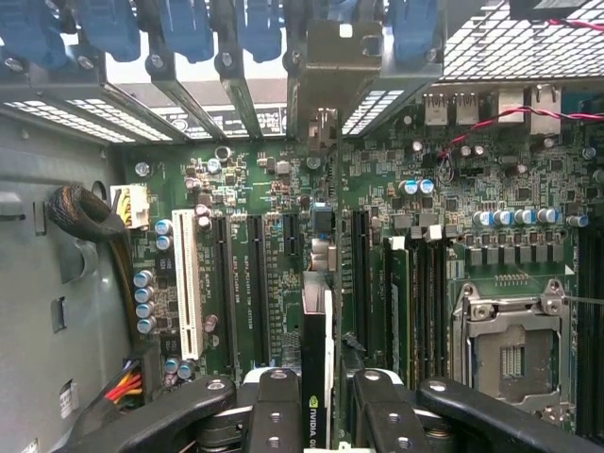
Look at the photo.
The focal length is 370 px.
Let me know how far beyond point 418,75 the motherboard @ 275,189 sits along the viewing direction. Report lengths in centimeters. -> I'd say 10.8 centimeters.
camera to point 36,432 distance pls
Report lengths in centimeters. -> Looks like 14.4 centimeters.
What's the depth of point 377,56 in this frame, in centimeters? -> I'd say 10.1 centimeters.
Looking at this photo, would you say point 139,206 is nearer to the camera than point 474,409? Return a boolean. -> false
